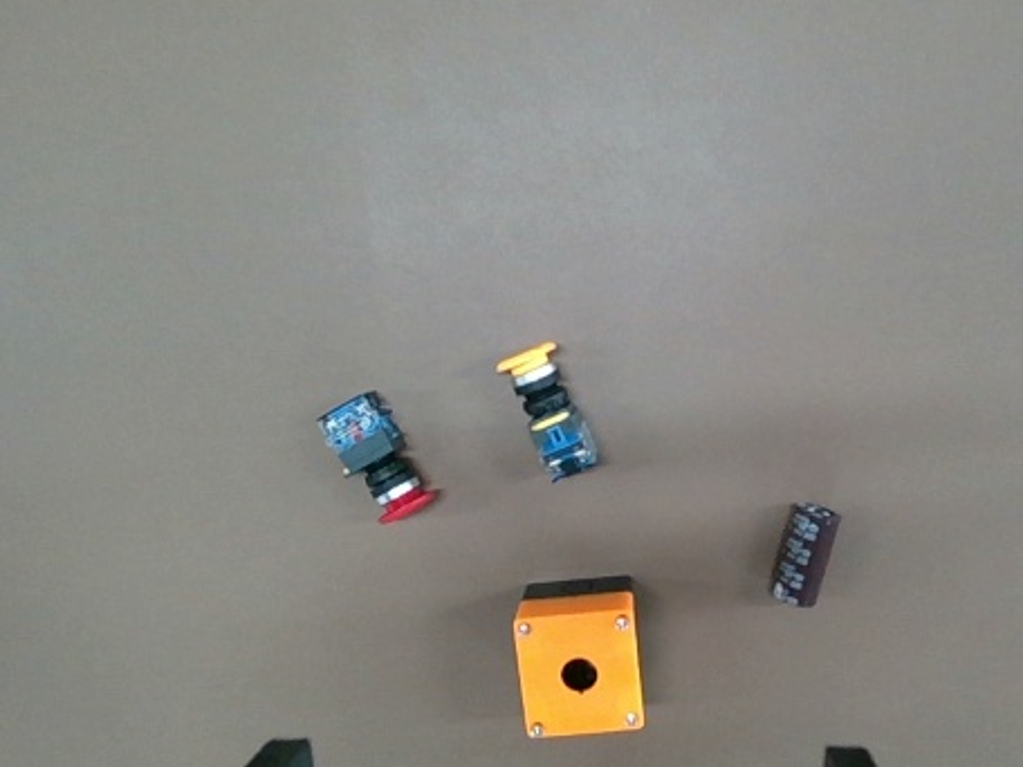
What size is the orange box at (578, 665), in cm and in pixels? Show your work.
Physical size ≈ 9.2 cm
Edge pixels: (571, 582), (584, 732)
Size in pixels = √((584 - 571)² + (732 - 582)²) = 151 px
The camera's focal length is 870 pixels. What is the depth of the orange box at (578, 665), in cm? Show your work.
Distance = focal length × physical size / size in pixels = 870 × 9.2 / 151 = 53.0 cm
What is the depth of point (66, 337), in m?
0.537
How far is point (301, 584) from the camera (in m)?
0.571
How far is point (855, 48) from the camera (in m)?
0.505
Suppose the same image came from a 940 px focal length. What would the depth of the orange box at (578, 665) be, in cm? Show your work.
Distance = focal length × physical size / size in pixels = 940 × 9.2 / 151 = 57.3 cm
